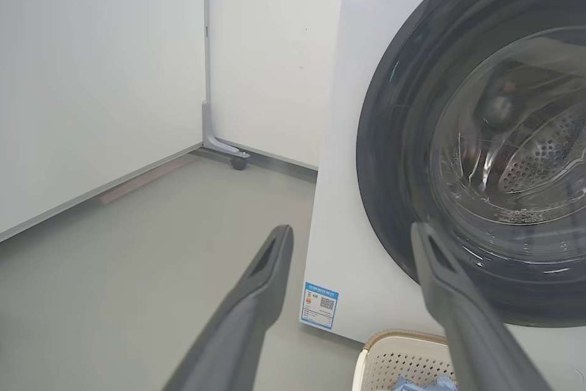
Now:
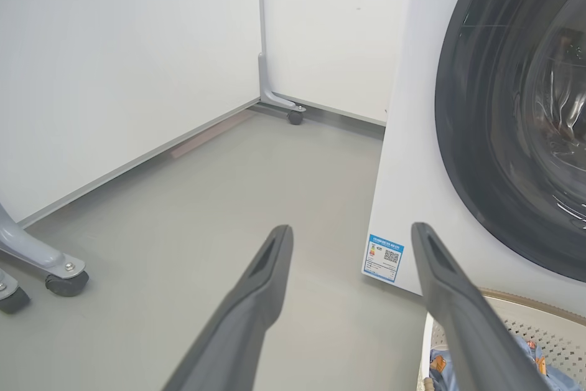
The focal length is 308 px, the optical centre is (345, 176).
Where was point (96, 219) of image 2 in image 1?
[7, 272]
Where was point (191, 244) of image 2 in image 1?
[115, 299]
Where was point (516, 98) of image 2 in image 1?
[424, 158]
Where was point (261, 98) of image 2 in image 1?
[204, 143]
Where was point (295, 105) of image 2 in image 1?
[238, 151]
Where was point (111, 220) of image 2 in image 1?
[24, 273]
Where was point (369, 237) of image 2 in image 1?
[305, 285]
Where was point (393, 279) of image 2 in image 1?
[330, 326]
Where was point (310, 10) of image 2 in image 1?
[256, 64]
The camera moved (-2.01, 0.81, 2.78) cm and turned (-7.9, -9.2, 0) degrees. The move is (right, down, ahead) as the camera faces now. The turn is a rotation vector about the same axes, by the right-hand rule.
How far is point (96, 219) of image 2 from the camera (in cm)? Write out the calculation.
In image 1: (7, 272)
Lens distortion: too large to triangulate
Depth by eye ≈ 56.9 cm
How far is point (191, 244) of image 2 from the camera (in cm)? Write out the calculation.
In image 1: (115, 299)
Lens distortion: too large to triangulate
Depth by eye ≈ 55.7 cm
